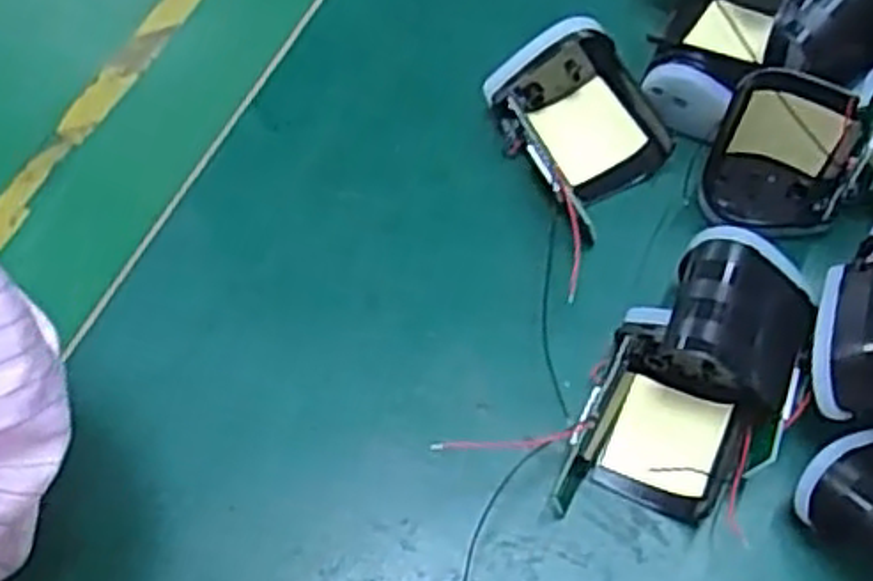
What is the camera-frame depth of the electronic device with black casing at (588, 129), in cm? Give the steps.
Edge pixels: (519, 48), (636, 185)
Real size parallel to the image plane ≈ 4.7 cm
Size in the image = sqrt((636 - 519)^2 + (185 - 48)^2) = 180 px
Focal length ≈ 1050 px
Distance = focal length * real size / size in the image = 1050 * 4.7 / 180 = 27.4 cm
